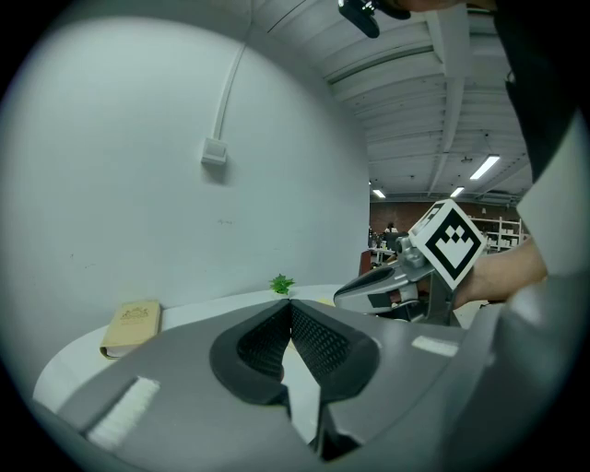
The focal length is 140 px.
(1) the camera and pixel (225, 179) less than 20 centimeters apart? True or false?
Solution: false
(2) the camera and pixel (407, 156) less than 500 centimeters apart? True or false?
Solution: true
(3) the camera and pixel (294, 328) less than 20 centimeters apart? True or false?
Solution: true
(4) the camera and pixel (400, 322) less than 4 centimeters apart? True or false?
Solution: false
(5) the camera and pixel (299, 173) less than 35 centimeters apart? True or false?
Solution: false
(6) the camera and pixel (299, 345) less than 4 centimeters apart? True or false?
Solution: false
